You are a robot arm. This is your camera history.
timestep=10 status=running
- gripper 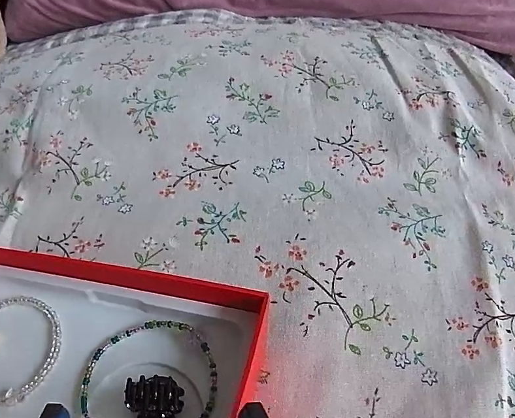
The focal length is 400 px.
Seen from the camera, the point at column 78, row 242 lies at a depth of 25.2 cm.
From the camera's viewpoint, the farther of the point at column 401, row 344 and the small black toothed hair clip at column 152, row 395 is the point at column 401, row 344.
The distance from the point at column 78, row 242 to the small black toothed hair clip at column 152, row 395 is 15.0 cm.
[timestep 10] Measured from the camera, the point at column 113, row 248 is 24.8 cm away.
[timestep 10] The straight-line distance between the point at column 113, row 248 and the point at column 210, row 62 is 19.8 cm.
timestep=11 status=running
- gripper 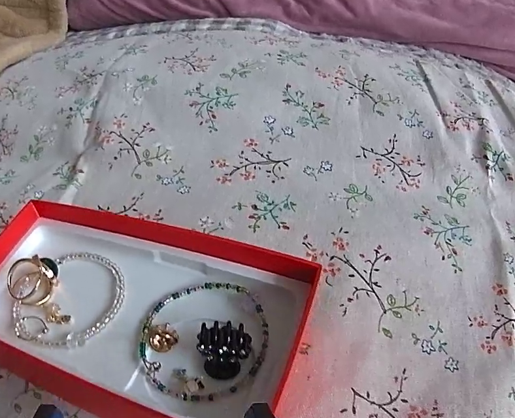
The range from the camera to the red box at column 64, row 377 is 14.9 cm.
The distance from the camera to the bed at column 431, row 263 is 25.3 cm.
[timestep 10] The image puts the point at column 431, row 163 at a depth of 28.5 cm.
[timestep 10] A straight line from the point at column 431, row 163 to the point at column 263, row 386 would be 20.5 cm long.
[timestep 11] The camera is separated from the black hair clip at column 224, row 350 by 16.5 cm.
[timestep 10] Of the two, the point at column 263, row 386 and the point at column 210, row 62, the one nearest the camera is the point at column 263, row 386.
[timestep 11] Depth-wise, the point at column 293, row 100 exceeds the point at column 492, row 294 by 12.0 cm.
